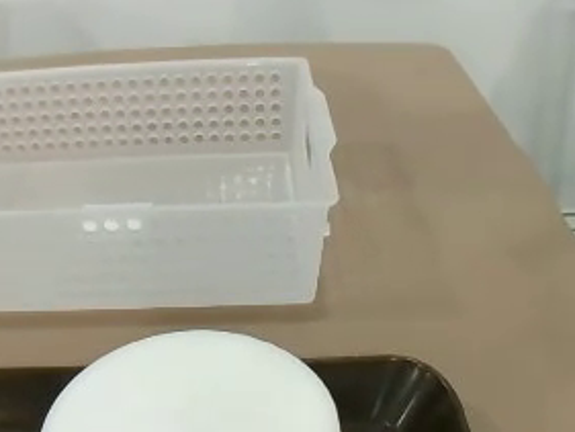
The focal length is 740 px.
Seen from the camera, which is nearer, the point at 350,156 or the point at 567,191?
the point at 350,156

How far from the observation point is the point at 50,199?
1.708ft

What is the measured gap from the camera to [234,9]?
1381mm

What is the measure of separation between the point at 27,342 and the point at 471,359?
0.245 m

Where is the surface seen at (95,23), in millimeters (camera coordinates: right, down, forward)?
(-366, -376, 1369)

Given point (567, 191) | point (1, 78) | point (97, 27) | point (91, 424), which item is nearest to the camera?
point (91, 424)

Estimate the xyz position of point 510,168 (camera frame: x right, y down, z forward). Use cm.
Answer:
(17.6, -3.9, 57.0)

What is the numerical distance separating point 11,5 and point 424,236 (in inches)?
44.54

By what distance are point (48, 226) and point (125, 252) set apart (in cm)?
4.5

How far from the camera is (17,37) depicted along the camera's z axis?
1.368 meters

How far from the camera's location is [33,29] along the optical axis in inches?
53.63

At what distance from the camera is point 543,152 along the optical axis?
5.118 ft

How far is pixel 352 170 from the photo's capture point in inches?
22.03

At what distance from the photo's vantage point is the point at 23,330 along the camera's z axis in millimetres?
399

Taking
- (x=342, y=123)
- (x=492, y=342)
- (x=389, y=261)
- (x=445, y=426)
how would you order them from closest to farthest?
1. (x=445, y=426)
2. (x=492, y=342)
3. (x=389, y=261)
4. (x=342, y=123)

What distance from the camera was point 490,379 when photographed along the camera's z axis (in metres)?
0.373

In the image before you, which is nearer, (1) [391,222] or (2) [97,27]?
(1) [391,222]

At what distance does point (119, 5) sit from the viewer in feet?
4.452

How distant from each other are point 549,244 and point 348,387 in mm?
215

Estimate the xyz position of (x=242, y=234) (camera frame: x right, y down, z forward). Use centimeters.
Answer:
(-2.4, 1.0, 38.9)

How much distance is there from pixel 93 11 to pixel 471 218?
1063 millimetres

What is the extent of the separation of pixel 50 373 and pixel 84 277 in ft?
0.253

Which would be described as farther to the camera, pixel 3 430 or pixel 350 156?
pixel 350 156
